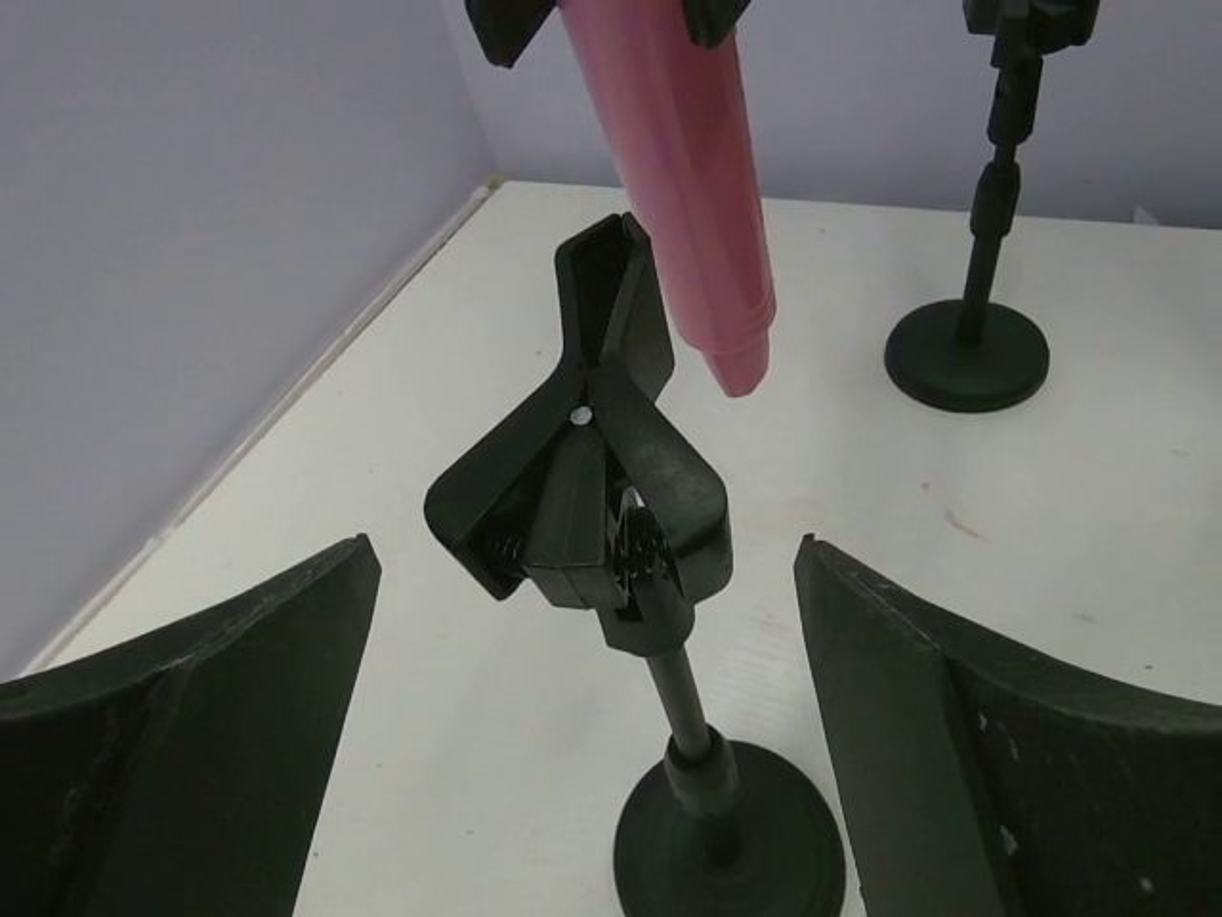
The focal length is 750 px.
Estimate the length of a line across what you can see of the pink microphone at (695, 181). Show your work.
Physical span ≈ 3.0 cm
Edge pixels: (632, 205), (752, 161)
Span in the image = √((752 - 632)² + (205 - 161)²) = 128 px
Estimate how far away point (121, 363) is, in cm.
54.6
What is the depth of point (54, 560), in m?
0.530
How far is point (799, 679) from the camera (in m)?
0.413
